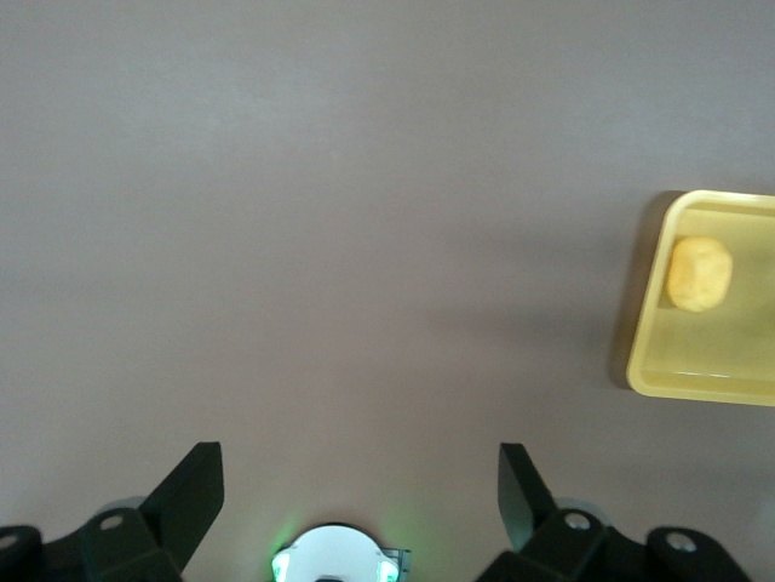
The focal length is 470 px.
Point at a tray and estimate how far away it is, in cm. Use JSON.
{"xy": [642, 363], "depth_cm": 59.7}
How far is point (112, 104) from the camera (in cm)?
54.1
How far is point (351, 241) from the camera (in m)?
0.577
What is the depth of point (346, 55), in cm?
52.0
